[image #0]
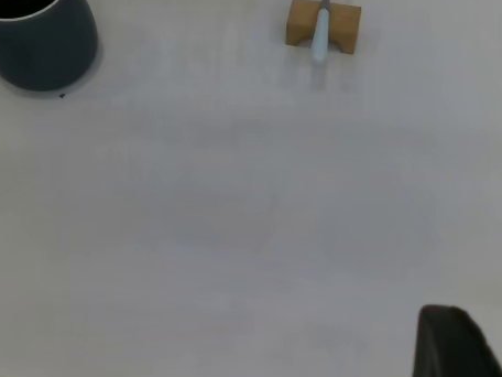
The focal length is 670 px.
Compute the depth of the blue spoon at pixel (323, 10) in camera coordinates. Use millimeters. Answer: That's 560 millimetres.
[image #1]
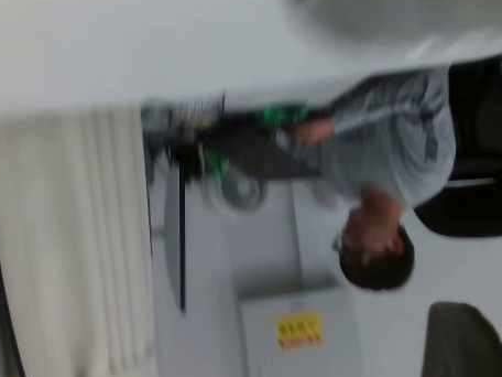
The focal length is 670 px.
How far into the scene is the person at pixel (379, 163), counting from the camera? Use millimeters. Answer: Maybe 1761 millimetres.
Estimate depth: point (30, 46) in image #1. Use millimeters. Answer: It's 416 millimetres away.
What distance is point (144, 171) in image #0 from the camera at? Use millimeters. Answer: Depth: 518 millimetres.
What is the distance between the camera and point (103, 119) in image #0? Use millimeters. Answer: That's 537 millimetres.
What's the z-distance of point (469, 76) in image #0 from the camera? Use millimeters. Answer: Somewhere near 561 millimetres.
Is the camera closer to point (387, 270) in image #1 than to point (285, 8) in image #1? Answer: No
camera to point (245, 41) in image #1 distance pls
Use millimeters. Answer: Looks like 493 millimetres.
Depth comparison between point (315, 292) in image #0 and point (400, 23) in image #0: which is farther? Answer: The more distant is point (400, 23) in image #0.
